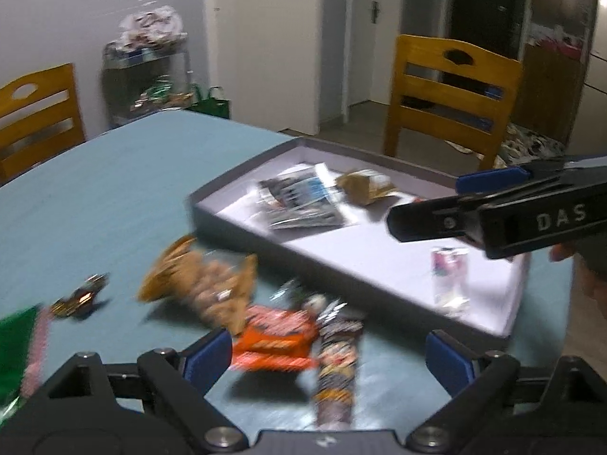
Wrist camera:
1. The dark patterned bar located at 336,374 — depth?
about 21.6cm
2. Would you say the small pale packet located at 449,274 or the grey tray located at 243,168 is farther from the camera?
the grey tray
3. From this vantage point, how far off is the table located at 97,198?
about 41.3cm
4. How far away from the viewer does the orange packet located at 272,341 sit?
about 22.1cm
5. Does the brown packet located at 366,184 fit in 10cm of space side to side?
yes
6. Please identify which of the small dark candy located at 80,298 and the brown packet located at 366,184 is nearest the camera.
the small dark candy
